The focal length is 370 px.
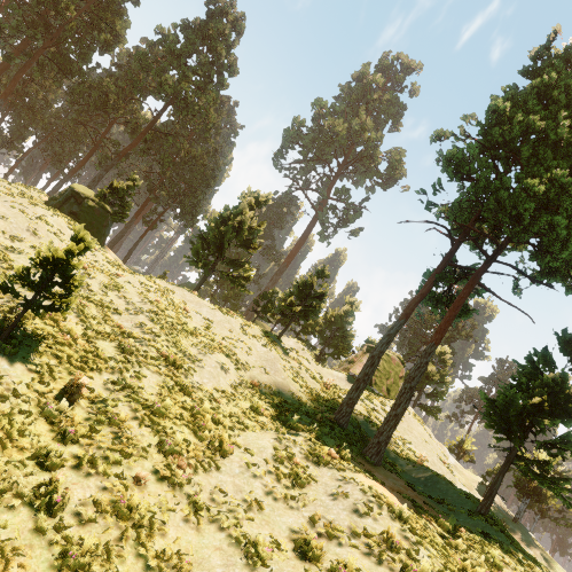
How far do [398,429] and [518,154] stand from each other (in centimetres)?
1805

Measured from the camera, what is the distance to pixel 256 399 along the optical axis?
1556 centimetres

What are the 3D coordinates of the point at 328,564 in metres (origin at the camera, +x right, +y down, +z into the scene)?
(0.88, 5.84, 7.41)

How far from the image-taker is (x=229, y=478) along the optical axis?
934 cm

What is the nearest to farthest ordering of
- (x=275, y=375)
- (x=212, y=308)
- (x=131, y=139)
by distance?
(x=275, y=375) < (x=212, y=308) < (x=131, y=139)

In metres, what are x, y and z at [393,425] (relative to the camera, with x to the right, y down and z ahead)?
(4.74, 6.24, 16.11)

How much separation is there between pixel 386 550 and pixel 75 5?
54.7 metres

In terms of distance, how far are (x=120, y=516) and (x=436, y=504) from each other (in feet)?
43.0

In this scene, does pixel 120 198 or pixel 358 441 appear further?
pixel 120 198

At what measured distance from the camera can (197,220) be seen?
185 ft

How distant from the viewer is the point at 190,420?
11.0 m

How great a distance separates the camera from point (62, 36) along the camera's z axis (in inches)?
1651

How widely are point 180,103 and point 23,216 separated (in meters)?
25.0

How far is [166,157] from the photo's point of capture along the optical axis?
45.0 metres

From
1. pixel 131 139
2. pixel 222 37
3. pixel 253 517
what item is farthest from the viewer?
pixel 131 139

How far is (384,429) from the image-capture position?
1610cm

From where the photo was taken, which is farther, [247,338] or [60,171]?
[60,171]

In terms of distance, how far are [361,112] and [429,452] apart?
2061 inches

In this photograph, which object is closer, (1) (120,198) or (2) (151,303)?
(2) (151,303)

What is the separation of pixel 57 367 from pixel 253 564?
286 inches

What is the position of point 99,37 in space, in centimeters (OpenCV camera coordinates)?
(-2087, -2751, 4161)

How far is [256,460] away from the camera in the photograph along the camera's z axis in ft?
33.9

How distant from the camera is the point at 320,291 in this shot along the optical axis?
2506 centimetres
